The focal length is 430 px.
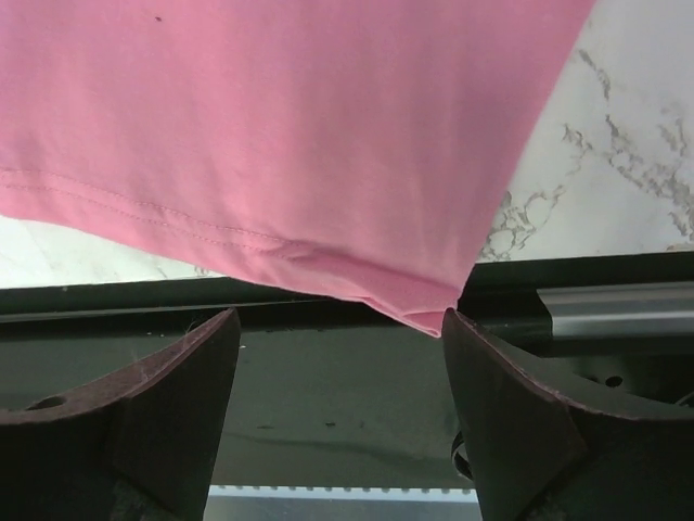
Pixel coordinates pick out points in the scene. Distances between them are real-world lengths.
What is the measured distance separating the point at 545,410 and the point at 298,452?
7.25 inches

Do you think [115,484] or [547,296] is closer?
[115,484]

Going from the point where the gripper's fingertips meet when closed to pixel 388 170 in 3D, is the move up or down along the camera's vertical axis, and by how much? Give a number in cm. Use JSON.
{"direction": "up", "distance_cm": 5.2}

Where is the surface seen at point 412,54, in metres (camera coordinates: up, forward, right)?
(0.061, 0.125, 0.020)

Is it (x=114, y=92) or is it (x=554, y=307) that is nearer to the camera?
(x=114, y=92)

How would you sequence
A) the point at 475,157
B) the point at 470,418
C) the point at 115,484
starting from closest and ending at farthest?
the point at 115,484 → the point at 470,418 → the point at 475,157

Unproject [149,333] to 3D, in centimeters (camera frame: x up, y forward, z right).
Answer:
(-3.4, 19.7, -9.1)

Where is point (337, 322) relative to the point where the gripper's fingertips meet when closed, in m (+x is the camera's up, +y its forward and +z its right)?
(-0.006, 0.034, -0.001)

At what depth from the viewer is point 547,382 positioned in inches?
3.29

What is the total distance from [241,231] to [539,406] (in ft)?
0.398

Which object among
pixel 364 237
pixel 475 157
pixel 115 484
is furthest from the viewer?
pixel 364 237

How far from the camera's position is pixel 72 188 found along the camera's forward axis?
16.1 cm

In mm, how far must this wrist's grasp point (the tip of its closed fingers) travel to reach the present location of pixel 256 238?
47

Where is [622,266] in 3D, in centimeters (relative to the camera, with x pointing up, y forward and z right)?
(-0.2, 16.0, 10.6)

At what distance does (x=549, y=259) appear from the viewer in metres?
0.162

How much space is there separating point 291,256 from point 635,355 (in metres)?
0.142

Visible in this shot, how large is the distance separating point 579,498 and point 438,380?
0.416ft

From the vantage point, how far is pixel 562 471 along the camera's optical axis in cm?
6.8

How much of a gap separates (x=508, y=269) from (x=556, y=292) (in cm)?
2.5

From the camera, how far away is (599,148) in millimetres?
134

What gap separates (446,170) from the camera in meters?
0.142

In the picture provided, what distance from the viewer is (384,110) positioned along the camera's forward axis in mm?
134

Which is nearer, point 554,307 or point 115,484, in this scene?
point 115,484

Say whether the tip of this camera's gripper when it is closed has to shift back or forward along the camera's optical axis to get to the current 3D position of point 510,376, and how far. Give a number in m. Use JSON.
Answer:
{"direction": "back", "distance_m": 0.060}

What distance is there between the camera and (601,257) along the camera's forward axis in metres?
0.158

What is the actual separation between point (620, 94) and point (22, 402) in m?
0.311

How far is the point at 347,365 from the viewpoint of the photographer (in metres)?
0.192
